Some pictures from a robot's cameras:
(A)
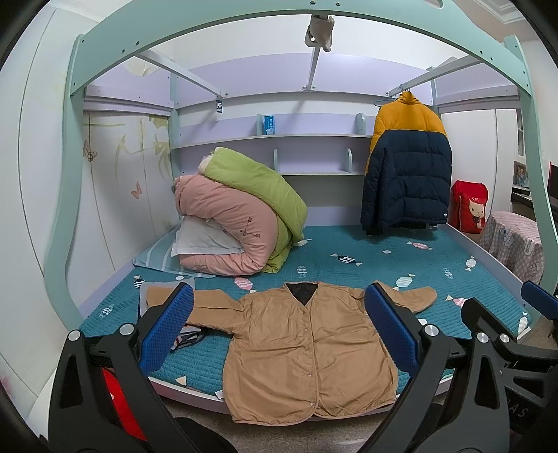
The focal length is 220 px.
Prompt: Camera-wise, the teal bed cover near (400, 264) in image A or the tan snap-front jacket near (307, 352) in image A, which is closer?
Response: The tan snap-front jacket.

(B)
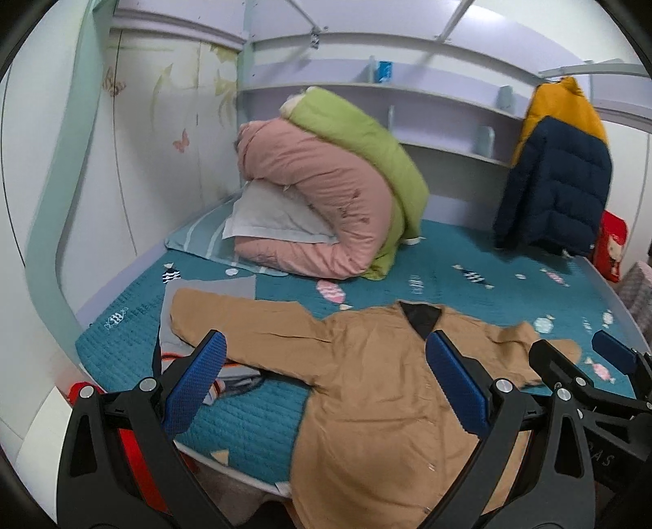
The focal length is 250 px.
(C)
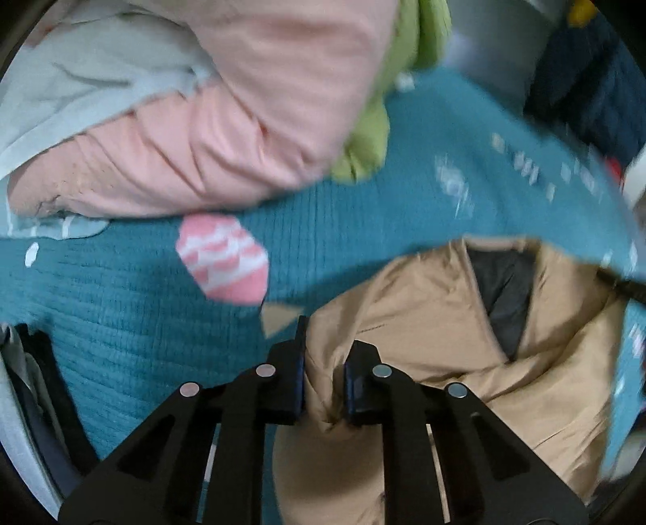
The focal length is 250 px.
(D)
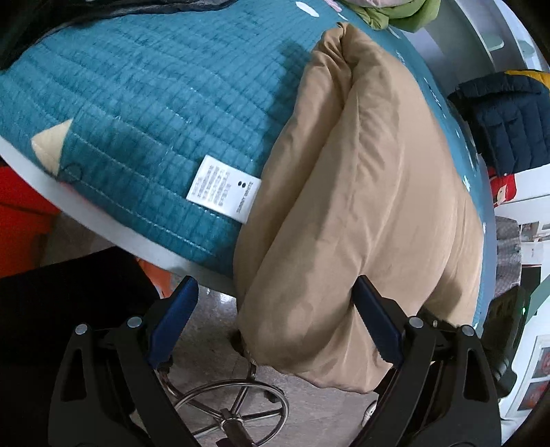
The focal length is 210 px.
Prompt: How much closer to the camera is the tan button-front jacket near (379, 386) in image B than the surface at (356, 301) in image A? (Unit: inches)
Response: 11.3 inches.

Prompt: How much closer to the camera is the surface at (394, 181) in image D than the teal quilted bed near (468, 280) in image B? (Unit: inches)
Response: 26.6 inches.

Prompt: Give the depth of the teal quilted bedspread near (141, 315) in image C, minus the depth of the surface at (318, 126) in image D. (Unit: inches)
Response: 2.0 inches.

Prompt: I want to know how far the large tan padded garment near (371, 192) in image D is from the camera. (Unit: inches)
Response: 3.8 inches.

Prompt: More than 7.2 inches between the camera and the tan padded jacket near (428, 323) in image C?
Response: No.

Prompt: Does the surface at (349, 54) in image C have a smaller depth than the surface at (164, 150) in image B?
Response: Yes.

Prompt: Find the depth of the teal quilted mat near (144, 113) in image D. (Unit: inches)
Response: 3.3 inches.

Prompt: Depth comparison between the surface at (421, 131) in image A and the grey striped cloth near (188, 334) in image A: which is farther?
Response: The surface at (421, 131) in image A.

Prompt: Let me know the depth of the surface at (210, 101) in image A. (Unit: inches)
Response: 50.2 inches.

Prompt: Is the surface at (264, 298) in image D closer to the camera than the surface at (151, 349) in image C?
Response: Yes.

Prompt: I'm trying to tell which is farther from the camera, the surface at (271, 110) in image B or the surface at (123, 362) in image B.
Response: The surface at (271, 110) in image B.

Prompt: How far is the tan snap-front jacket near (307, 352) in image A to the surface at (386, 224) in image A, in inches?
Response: 32.8 inches.

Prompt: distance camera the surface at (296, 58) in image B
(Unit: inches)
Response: 36.4 inches.

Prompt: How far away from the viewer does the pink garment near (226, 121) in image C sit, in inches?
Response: 5.1 inches.

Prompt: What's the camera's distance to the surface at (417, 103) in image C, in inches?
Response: 14.3 inches.

